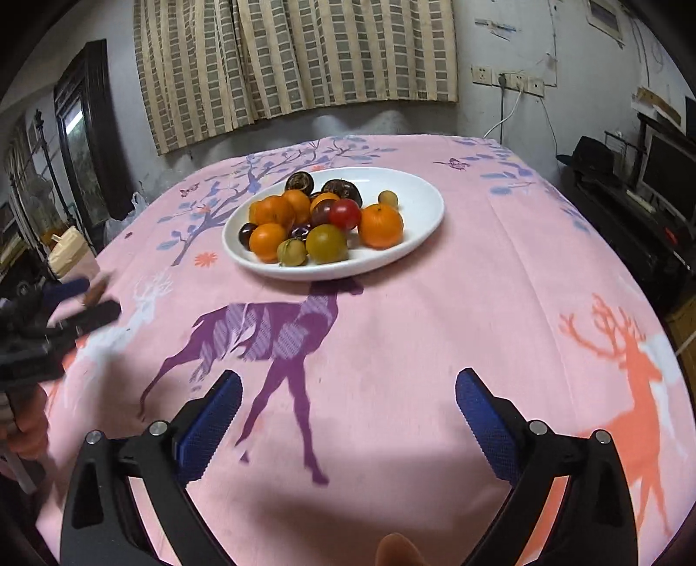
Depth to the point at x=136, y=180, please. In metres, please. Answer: From the lens, the point at x=136, y=180 is about 1.173 m away.
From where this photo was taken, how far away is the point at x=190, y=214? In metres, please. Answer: The estimated depth of the point at x=190, y=214 from the camera is 0.431 m.
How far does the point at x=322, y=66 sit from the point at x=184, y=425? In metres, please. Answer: In the real scene, the point at x=184, y=425 and the point at x=322, y=66 are separated by 1.160 m, point to point.
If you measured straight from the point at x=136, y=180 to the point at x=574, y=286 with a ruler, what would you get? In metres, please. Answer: The point at x=136, y=180 and the point at x=574, y=286 are 1.989 m apart.
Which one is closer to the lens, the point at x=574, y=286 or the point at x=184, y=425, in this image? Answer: In the comparison between the point at x=574, y=286 and the point at x=184, y=425, the closer to the camera is the point at x=184, y=425.
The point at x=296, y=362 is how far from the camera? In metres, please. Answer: The distance between the lens and the point at x=296, y=362 is 0.186 m.
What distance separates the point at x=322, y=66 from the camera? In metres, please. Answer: The point at x=322, y=66 appears at a camera distance of 0.750 m.
